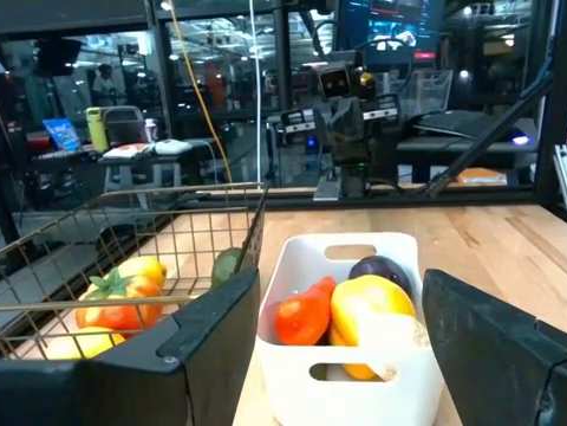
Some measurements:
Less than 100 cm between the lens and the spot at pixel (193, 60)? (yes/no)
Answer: no
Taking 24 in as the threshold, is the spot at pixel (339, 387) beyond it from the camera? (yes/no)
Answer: no
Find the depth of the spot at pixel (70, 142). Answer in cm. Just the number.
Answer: 247.2
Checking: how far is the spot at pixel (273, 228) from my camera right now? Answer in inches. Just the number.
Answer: 27.0
